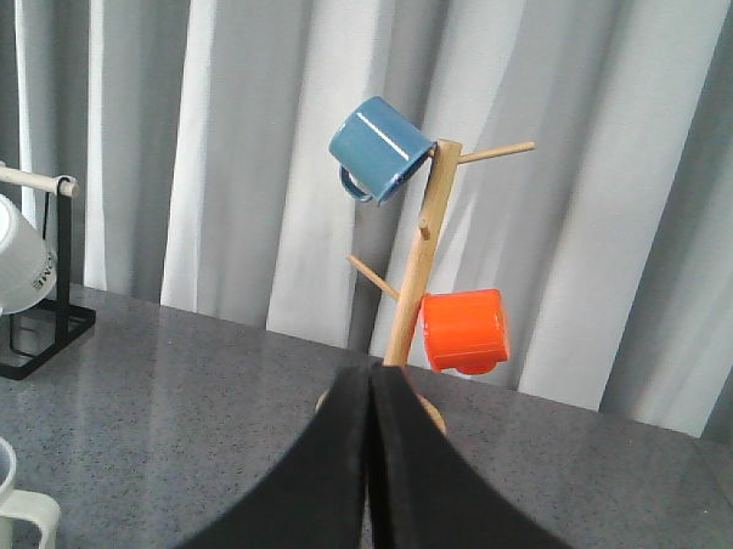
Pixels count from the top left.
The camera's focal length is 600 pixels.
Query: How far is it from the spot at (x=246, y=167) over to the spot at (x=394, y=13)? Report lengths in inches. A rough figure will do. Write numbers in words.
Result: nine inches
Query: How do the spot at (x=537, y=340) and the spot at (x=232, y=456) compare, which is closer to the camera?
Result: the spot at (x=232, y=456)
Query: the spot at (x=394, y=13) or the spot at (x=246, y=167) nearer to camera
Result: the spot at (x=394, y=13)
Query: Work out how far the spot at (x=174, y=27) is from the camera's viewpoint. Report lengths in inches. A rough figure will do. Write numbers in words.
Result: twenty-six inches
